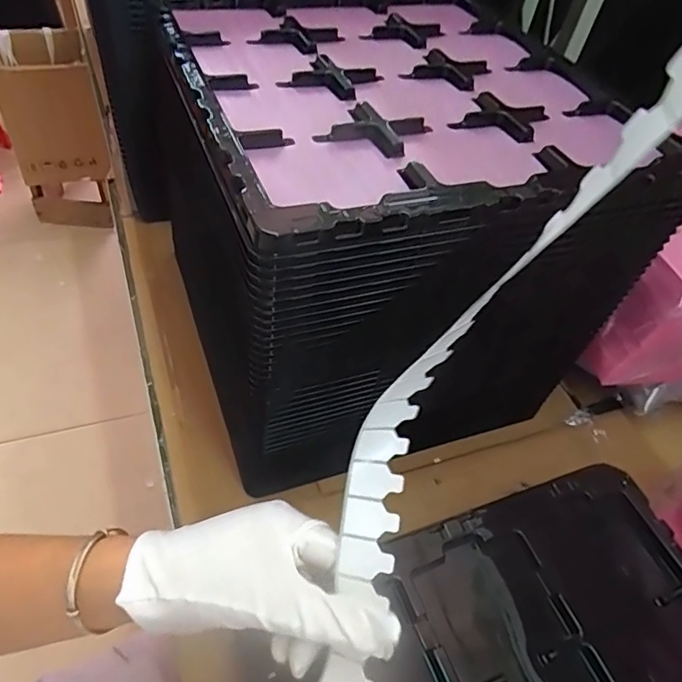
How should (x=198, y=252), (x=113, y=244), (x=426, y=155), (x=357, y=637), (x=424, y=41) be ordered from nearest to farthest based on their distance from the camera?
(x=357, y=637)
(x=426, y=155)
(x=424, y=41)
(x=198, y=252)
(x=113, y=244)

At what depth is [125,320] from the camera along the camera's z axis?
1.679 m

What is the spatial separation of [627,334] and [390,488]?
35.6cm

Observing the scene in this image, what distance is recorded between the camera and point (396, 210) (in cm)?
29.5

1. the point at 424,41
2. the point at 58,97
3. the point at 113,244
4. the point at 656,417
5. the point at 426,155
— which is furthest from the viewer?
the point at 113,244

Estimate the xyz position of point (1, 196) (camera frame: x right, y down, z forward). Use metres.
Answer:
(-1.184, -0.502, 1.802)

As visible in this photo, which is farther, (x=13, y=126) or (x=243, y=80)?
(x=13, y=126)

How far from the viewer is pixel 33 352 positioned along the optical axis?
166.9cm

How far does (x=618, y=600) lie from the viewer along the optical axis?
537 millimetres

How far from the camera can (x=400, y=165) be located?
348mm

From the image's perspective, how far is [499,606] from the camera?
393 millimetres

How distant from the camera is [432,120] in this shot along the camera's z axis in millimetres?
387

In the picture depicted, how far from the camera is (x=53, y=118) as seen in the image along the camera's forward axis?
1.403 metres

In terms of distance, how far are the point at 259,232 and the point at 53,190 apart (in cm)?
170.6

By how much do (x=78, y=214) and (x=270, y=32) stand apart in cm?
156.4

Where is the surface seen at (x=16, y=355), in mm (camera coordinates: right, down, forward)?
(-1046, 48, 1664)

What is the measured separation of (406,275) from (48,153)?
1.513 m

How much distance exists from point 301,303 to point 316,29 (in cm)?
28.6

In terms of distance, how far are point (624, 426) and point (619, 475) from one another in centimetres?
15.1

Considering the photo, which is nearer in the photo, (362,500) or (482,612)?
(362,500)

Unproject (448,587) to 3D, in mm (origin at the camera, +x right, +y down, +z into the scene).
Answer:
(81, 187, 405)

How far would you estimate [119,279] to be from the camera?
1.642 meters

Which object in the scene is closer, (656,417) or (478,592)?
(478,592)
